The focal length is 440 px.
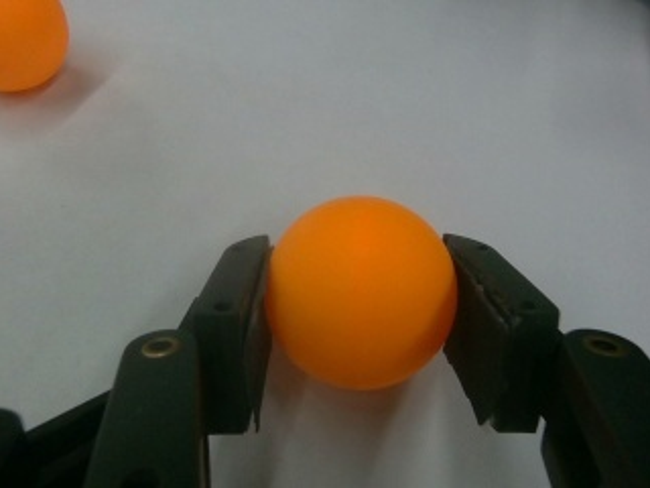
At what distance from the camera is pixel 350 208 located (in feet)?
0.26

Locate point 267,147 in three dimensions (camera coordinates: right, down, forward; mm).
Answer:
(-19, -32, 146)

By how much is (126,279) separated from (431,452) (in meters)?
0.09

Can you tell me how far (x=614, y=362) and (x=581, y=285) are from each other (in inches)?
3.29

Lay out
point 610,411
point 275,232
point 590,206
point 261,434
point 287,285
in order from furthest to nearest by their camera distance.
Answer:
point 590,206 → point 275,232 → point 261,434 → point 287,285 → point 610,411

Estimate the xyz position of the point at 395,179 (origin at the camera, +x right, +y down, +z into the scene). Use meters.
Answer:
(0.023, -0.021, 0.147)

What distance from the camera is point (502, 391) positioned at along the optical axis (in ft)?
0.23

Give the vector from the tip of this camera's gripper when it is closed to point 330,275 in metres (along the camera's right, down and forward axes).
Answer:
(-0.006, -0.002, -0.042)

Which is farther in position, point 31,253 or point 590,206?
point 590,206

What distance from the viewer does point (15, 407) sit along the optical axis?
94 mm

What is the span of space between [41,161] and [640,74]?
0.25m

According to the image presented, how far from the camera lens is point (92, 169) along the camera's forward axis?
0.13 m

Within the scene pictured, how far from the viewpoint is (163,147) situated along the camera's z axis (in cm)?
13.9

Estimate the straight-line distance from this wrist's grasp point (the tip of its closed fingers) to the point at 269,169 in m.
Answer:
0.05

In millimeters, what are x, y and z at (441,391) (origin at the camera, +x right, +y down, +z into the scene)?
(29, 37, 111)

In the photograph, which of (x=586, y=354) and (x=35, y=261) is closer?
(x=586, y=354)

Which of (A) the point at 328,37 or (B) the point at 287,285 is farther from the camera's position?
(A) the point at 328,37

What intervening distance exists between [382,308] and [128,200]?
3.56 inches

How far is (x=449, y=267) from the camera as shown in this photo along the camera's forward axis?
0.08 meters

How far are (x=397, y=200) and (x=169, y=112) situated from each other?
0.270ft

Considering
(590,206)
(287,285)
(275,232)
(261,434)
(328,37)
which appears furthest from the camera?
(328,37)

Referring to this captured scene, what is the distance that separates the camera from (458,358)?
0.09 m

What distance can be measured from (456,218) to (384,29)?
10.3cm

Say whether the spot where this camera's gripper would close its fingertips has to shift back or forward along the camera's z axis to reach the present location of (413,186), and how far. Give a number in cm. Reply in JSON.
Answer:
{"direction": "forward", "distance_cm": 3.3}

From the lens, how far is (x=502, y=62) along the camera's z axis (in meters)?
0.20

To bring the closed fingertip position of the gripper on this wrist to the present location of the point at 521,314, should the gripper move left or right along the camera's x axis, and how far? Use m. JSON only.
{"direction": "right", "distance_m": 0.023}

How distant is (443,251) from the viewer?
8.2cm
